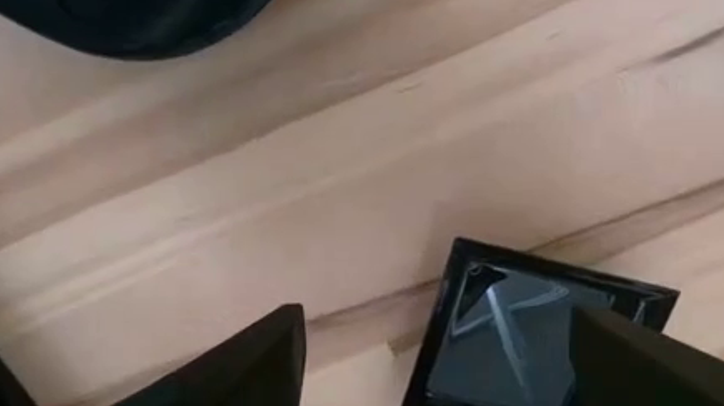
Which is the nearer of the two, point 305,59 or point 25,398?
point 305,59

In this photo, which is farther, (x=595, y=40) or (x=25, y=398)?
(x=25, y=398)

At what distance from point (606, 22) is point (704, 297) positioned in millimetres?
85

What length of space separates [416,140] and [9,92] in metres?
0.100

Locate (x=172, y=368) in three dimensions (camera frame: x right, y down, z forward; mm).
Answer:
(-55, 48, 156)

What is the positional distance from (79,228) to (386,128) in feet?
0.279

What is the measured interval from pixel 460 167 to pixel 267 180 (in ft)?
0.166

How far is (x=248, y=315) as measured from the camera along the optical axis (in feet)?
0.499

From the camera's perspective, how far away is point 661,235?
14.7 cm

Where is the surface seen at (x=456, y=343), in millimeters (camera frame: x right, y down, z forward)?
(26, 38, 141)

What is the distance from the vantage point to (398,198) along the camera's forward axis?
144 millimetres

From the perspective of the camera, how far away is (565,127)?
0.140 meters

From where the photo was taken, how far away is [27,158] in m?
0.141

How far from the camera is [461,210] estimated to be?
0.145 metres

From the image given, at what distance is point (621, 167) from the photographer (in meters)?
0.142

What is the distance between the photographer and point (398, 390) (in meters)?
0.159

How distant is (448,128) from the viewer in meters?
0.140

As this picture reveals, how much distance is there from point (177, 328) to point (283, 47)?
0.270 ft

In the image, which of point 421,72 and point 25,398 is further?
point 25,398

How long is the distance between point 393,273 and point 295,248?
0.091ft

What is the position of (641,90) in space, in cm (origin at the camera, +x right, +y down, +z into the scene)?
(7.3, -2.9, 13.7)
